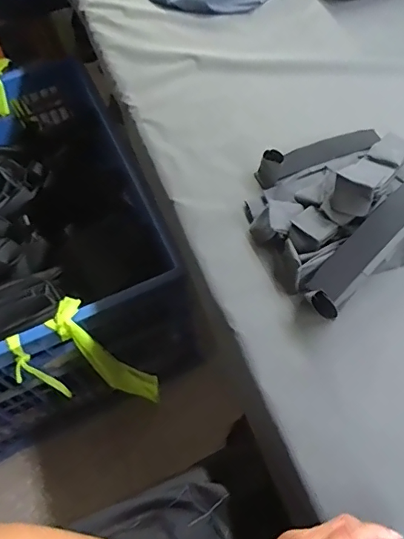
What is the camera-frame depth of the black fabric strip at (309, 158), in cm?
65.3
